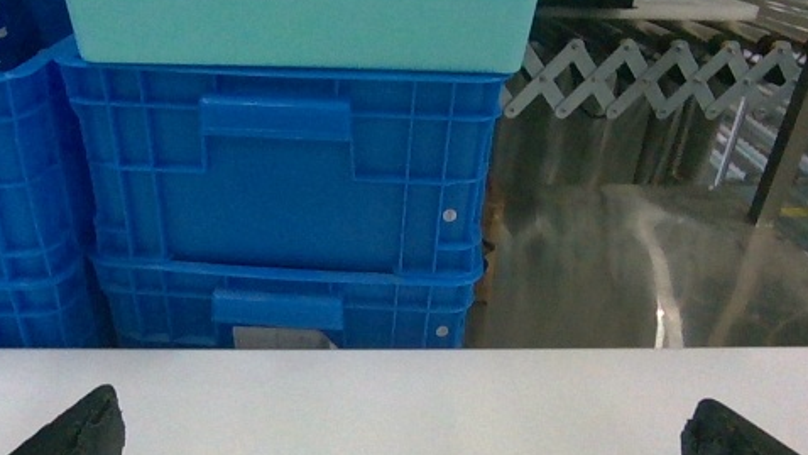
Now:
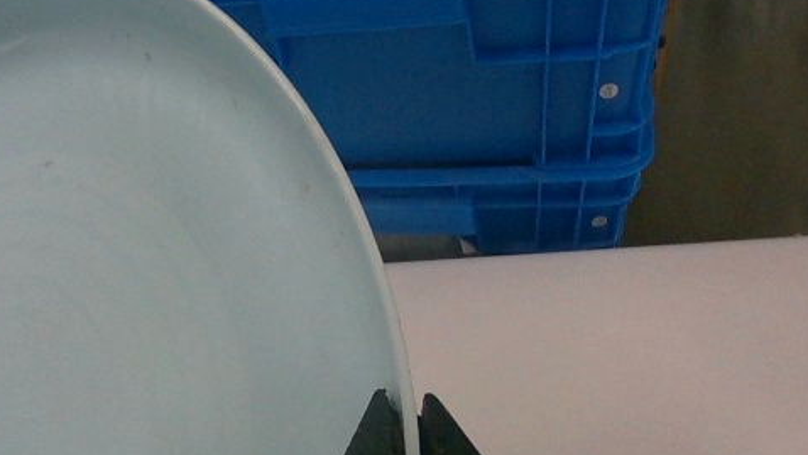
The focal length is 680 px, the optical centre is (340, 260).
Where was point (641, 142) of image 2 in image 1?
[473, 262]
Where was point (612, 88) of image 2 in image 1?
[452, 213]
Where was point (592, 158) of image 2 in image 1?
[437, 270]
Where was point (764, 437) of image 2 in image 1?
out of view
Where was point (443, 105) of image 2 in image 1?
[327, 212]
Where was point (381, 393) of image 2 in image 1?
on the gripper
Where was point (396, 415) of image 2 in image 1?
on the gripper
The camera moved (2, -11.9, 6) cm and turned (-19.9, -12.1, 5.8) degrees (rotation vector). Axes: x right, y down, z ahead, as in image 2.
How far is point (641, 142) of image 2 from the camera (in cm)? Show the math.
Same point in image 1: (473, 262)
Lens distortion: small
Corrected for the turn = (473, 262) rotated by (19.9, 12.1, -5.8) degrees = (634, -17)
Shift in y = -17 - 142 = -159 px
Pixels from centre = -17 - 260 = -277 px
Depth = (focal length * move down - pixels from centre * move ahead) / shift = (680 * (-11.9) - (-277) * 6) / (-159) = (-8092 - (-1662)) / (-159) = -6430 / (-159) = 40.4 cm
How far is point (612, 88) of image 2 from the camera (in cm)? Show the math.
Same point in image 1: (452, 213)
Lens distortion: small
Corrected for the turn = (452, 213) rotated by (19.9, 12.1, -5.8) degrees = (608, -74)
Shift in y = -74 - 88 = -162 px
Pixels from centre = -74 - 260 = -334 px
Depth = (focal length * move down - pixels from centre * move ahead) / shift = (680 * (-11.9) - (-334) * 6) / (-162) = (-8092 - (-2004)) / (-162) = -6088 / (-162) = 37.6 cm
